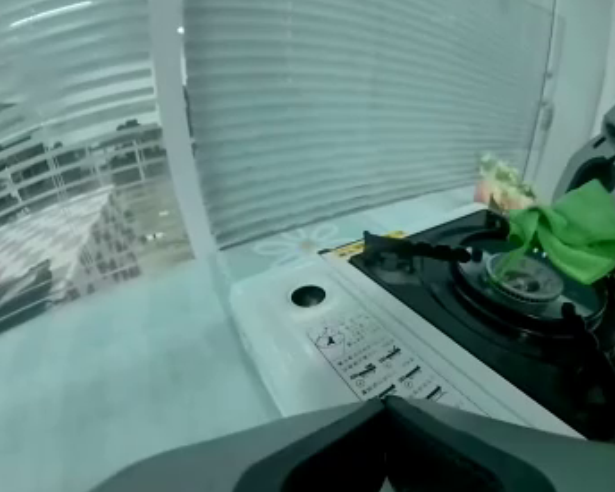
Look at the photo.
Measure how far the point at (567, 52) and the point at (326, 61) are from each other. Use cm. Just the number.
111.6
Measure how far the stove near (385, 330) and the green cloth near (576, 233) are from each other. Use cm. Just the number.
19.7
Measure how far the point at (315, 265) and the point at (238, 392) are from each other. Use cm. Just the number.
12.2
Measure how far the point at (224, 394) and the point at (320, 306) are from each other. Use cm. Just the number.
12.0
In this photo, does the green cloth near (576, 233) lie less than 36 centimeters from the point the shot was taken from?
yes
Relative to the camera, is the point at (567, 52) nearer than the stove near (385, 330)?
no
